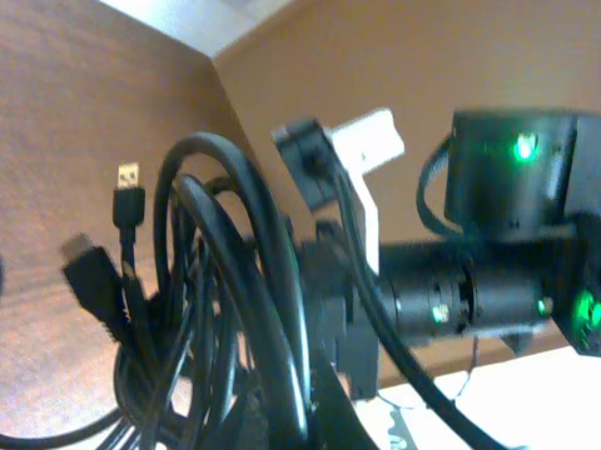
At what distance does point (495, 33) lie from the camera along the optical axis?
754 mm

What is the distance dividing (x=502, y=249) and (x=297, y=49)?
78.7 cm

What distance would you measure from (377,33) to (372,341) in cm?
79.6

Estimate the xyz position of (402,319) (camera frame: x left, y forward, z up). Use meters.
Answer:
(-0.052, 0.207, -0.048)

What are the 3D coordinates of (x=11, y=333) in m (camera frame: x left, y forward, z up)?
(0.226, 0.315, -0.085)

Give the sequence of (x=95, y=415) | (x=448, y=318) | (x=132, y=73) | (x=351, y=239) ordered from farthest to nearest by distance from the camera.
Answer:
(x=132, y=73) > (x=95, y=415) > (x=448, y=318) > (x=351, y=239)

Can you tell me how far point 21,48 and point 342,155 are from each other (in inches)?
17.76

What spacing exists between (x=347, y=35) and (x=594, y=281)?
2.565 feet

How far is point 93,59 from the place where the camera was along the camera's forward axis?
0.551m

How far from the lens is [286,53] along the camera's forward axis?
2.948 feet

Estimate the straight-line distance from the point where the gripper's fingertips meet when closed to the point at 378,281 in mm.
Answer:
120

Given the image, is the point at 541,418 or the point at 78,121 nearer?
the point at 78,121

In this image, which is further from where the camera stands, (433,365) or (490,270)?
(433,365)

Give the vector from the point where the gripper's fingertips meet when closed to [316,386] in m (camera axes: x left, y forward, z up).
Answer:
(-0.004, -0.022, 0.005)

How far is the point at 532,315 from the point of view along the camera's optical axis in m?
0.218

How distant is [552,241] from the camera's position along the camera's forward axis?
0.701ft

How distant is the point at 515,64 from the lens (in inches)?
29.42

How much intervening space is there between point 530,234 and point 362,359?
0.342ft

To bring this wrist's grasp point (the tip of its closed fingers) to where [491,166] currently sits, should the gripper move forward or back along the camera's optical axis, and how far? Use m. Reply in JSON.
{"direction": "forward", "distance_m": 0.099}

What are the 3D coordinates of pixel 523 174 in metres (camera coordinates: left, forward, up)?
(-0.105, 0.191, 0.024)

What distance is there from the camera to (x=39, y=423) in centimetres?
30.6

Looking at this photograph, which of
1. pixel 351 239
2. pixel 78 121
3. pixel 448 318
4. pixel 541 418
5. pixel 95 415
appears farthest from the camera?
pixel 541 418

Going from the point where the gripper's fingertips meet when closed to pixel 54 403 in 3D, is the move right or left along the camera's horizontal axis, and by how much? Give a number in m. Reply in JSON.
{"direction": "left", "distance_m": 0.196}

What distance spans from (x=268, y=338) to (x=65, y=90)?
1.731 ft

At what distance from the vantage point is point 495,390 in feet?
2.726

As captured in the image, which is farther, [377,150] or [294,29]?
[294,29]

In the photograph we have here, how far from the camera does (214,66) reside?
95.5cm
